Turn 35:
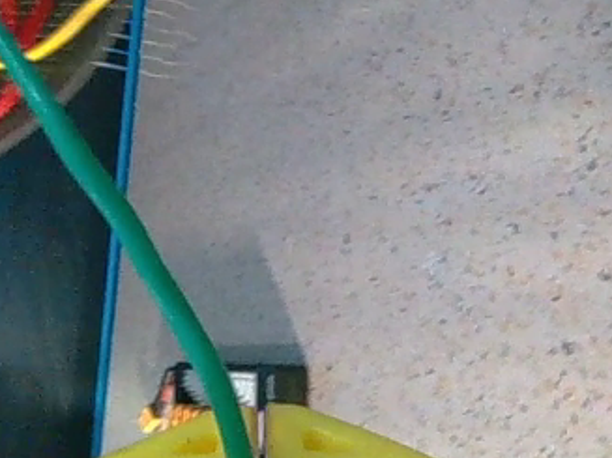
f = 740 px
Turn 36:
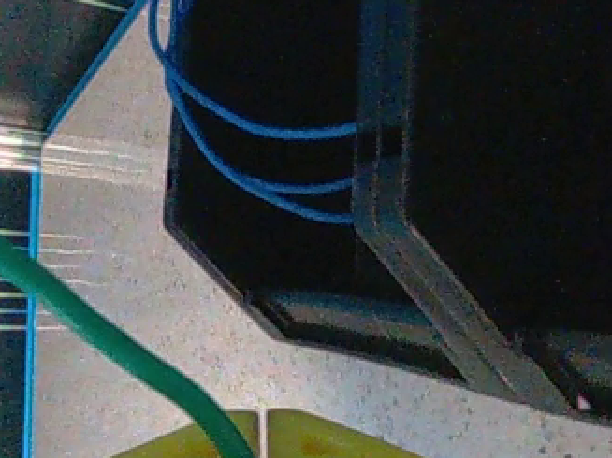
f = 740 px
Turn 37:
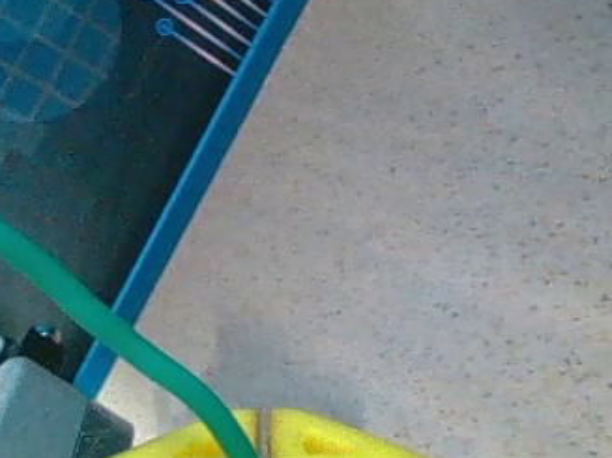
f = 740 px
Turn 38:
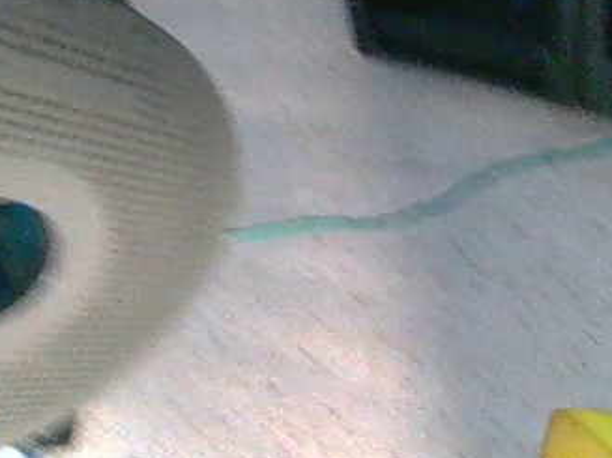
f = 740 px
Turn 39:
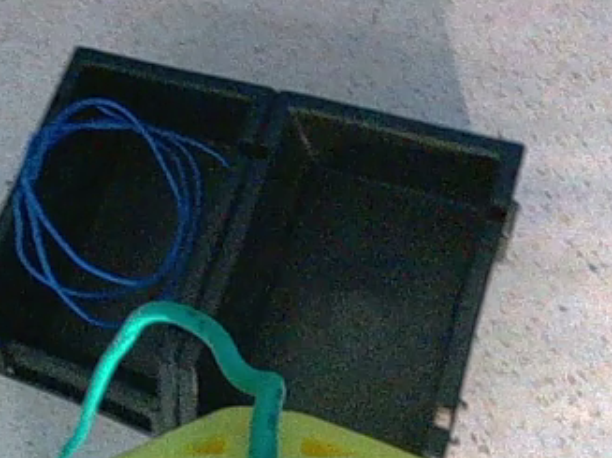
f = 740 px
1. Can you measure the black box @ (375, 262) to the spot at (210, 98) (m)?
0.125 metres.
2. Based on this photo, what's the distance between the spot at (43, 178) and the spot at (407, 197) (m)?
0.195 metres.
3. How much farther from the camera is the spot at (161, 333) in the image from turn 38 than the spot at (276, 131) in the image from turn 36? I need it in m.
0.083 metres.
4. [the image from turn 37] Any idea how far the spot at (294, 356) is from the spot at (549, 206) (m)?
0.205 metres.
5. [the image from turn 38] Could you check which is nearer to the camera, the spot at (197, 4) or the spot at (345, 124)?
The spot at (345, 124).
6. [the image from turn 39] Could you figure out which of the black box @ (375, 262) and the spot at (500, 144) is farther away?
The black box @ (375, 262).
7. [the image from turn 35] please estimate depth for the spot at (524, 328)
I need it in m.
0.256 metres.
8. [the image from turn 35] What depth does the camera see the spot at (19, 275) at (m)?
0.715 metres.
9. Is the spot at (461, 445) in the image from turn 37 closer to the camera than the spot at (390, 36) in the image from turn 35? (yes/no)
No.
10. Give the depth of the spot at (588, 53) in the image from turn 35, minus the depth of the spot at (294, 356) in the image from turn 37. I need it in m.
-0.289 metres.
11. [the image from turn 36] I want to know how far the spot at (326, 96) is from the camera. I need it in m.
0.274 metres.
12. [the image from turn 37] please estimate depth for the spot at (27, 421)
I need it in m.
0.102 metres.
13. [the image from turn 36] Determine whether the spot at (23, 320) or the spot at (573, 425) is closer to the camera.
The spot at (573, 425).
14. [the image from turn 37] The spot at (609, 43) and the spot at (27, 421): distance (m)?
0.436 metres.
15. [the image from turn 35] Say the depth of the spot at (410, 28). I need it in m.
0.328 metres.
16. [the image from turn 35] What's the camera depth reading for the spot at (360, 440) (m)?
0.082 metres.
